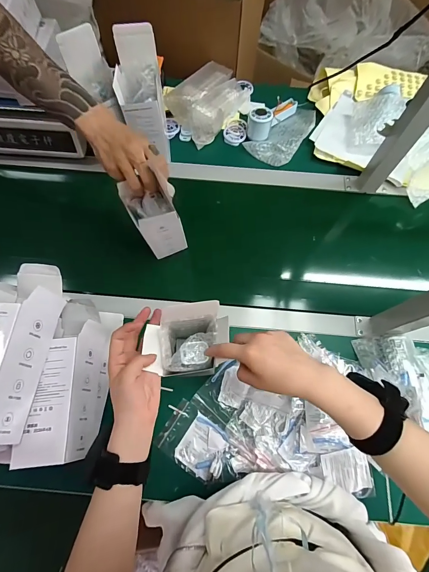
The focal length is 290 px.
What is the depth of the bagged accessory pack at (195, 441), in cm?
49.7
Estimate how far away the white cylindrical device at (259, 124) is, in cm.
70.5
